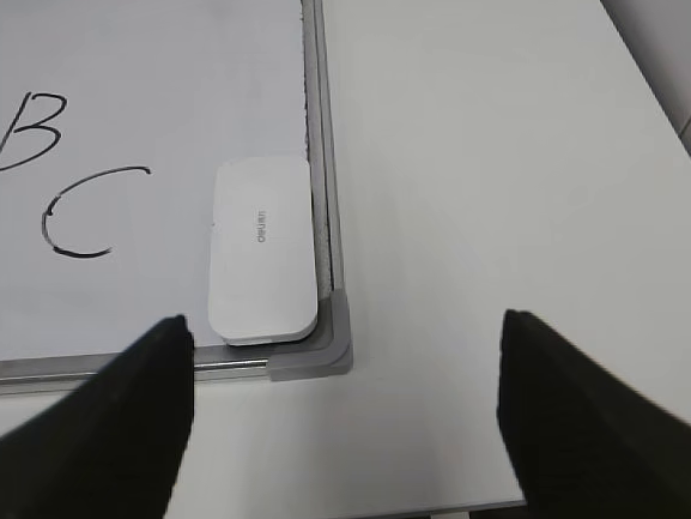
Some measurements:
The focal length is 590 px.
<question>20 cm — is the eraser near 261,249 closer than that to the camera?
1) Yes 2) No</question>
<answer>2) No</answer>
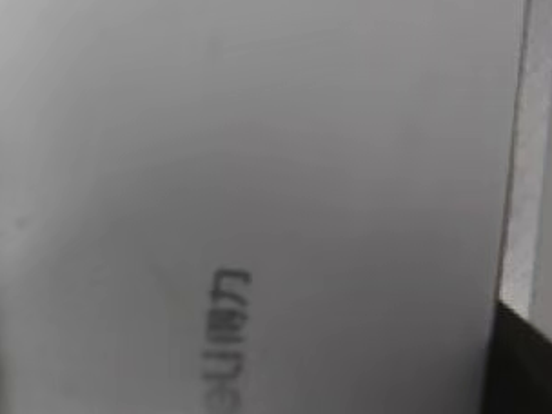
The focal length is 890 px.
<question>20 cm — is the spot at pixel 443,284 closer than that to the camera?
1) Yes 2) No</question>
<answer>1) Yes</answer>
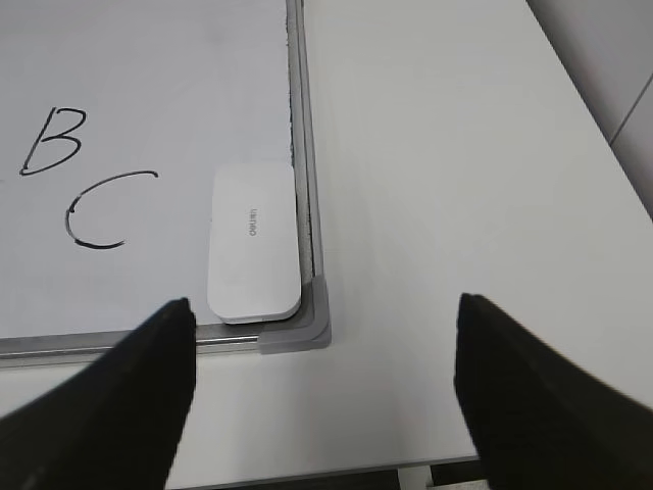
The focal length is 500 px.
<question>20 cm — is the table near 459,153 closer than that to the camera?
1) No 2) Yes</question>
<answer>1) No</answer>
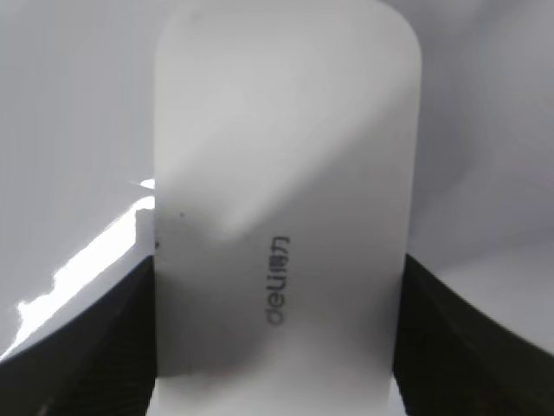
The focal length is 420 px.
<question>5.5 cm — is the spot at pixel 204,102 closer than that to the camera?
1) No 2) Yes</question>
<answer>1) No</answer>
